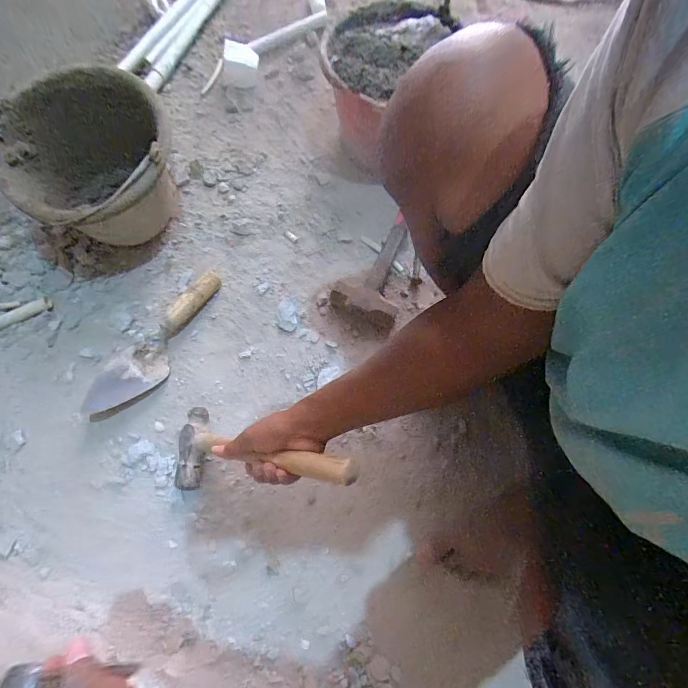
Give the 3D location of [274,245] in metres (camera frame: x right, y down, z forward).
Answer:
(-0.129, -0.174, 0.692)

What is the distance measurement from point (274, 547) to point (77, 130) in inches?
29.75

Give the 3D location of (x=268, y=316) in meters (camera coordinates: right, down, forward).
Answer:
(-0.131, -0.043, 0.641)

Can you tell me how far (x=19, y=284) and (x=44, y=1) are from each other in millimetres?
528

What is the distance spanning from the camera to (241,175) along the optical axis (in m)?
0.73

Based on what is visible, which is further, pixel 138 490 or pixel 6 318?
pixel 6 318

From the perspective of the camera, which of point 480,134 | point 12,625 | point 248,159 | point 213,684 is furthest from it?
point 248,159

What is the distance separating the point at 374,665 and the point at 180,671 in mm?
263

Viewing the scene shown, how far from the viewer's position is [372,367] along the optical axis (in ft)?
1.35

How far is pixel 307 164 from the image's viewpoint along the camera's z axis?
0.75 m

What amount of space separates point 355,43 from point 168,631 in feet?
2.97

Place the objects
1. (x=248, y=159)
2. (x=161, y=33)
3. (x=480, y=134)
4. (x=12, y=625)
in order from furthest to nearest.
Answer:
(x=161, y=33)
(x=248, y=159)
(x=12, y=625)
(x=480, y=134)

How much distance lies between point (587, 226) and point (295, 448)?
0.33m

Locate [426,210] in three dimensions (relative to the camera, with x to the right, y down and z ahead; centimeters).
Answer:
(7.5, -12.3, 37.9)

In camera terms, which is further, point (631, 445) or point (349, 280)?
point (349, 280)

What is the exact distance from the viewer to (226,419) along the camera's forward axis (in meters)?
0.58

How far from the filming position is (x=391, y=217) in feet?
2.29

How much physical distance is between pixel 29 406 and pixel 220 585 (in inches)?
16.55

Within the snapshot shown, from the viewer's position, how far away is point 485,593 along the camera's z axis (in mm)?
509

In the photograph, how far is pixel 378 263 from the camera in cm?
67.1

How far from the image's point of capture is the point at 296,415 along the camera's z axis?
422mm

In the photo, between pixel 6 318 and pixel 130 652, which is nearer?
pixel 130 652

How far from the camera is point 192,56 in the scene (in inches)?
33.21
